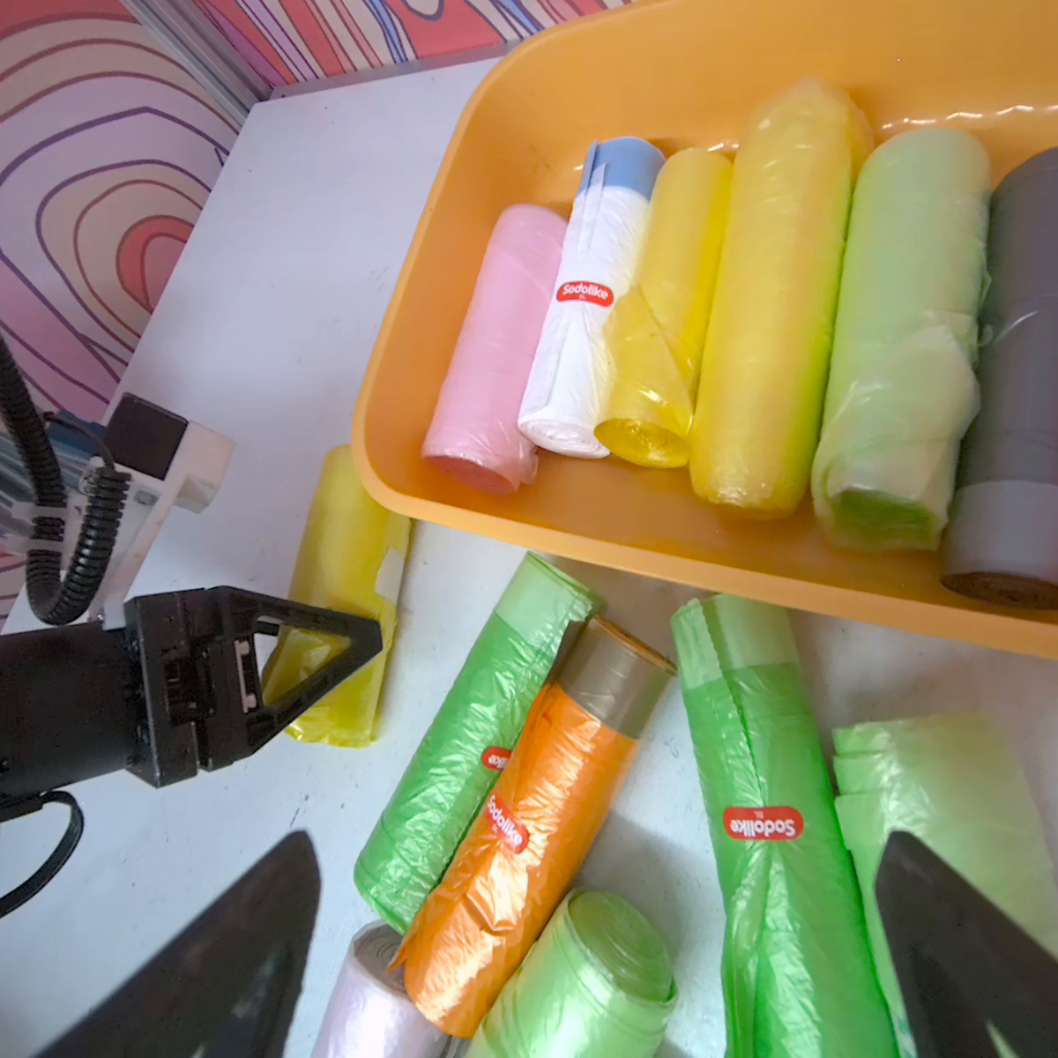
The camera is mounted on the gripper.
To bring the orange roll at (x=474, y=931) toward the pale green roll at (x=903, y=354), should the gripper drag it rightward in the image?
yes
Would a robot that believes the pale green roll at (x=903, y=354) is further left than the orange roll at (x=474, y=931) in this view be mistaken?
yes
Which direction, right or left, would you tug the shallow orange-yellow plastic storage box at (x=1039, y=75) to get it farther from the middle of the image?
right
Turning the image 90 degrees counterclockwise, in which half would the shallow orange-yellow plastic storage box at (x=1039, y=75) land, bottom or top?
top
